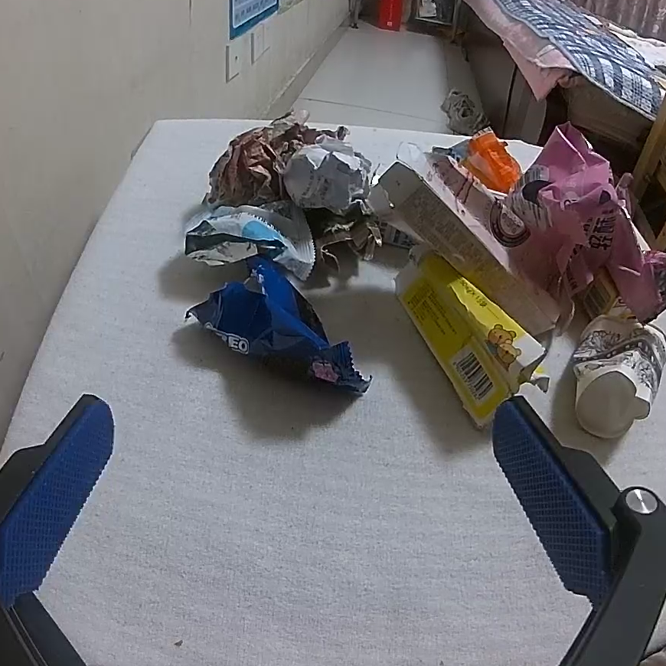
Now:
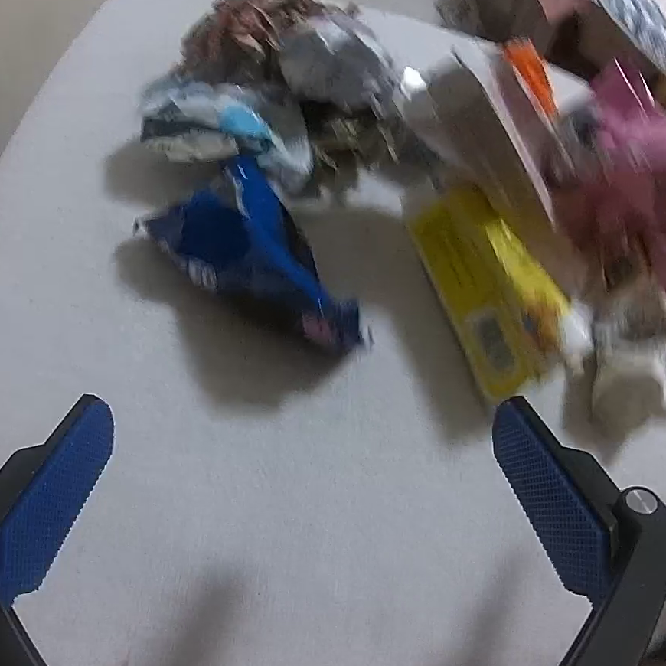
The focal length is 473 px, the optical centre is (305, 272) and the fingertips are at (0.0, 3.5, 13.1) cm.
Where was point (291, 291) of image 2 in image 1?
[302, 345]
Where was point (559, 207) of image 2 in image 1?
[516, 257]
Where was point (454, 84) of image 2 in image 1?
[399, 178]
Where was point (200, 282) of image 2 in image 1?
[236, 348]
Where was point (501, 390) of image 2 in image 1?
[484, 411]
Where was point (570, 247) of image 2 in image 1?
[533, 289]
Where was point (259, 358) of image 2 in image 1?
[285, 404]
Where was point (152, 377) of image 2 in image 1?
[202, 423]
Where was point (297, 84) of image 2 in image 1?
[298, 198]
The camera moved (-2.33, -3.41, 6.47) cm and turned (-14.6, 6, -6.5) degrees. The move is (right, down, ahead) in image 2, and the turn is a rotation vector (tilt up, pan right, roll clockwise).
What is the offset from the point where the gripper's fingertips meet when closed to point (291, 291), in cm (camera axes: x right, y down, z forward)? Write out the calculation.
In image 1: (302, 345)
Lens distortion: small
With the camera's turn undone = (302, 345) rotated by (14.6, -6, 6.5) degrees = (251, 220)
Parallax in y = 220 - 291 = -71 px
Pixels from centre = 220 - 272 = -52 px
Depth = (focal length * move down - pixels from centre * move ahead) / parallax = (473 * (-3.41) - (-52) * 6.47) / (-71) = (-1612.93 - (-336.44)) / (-71) = -1276.49 / (-71) = 18.0 cm
Right of the camera = (x - centre x) * depth / focal length = (291 - 305) * 18.0 / 473 = -0.5 cm
Down from the camera = (y - centre y) * depth / focal length = (291 - 272) * 18.0 / 473 = 0.7 cm
Offset = (right, down, depth) - fingertips = (-0.5, 0.7, 18.0) - (0.0, 3.5, 13.1) = (-0.5, -2.8, 4.9) cm
Would closing now pinch that exact spot? no
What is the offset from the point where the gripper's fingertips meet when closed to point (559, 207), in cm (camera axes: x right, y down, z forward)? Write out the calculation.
In image 1: (516, 257)
Lens distortion: too large to triangulate
Estimated depth ≈ 22.2 cm
Right of the camera ≈ 13.5 cm
Down from the camera ≈ -3.5 cm
Offset = (right, down, depth) - fingertips = (13.5, -3.5, 22.2) - (0.0, 3.5, 13.1) = (13.5, -7.0, 9.1) cm
Would closing now pinch that exact spot? no
